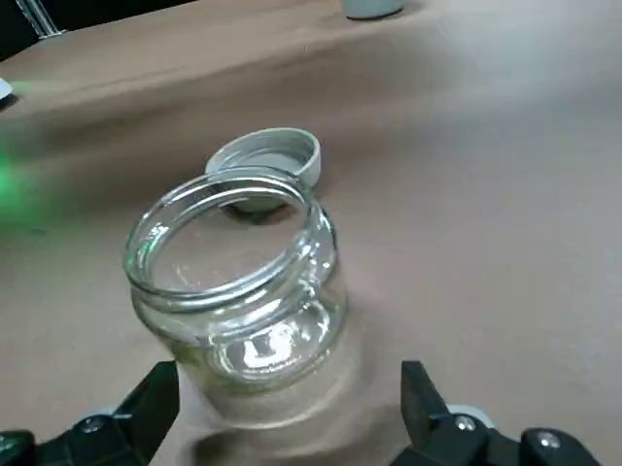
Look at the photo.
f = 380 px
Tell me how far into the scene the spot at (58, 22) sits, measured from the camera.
Somewhere near 1097 millimeters.
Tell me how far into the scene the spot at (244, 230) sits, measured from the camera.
Somewhere near 247 millimeters.
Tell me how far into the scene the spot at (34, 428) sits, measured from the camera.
Somewhere near 170 millimeters.
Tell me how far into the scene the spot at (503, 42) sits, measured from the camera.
Somewhere near 412 millimeters.
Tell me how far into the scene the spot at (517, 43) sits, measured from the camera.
Somewhere near 403 millimeters.
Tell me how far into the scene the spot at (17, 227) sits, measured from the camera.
Somewhere near 309 millimeters.
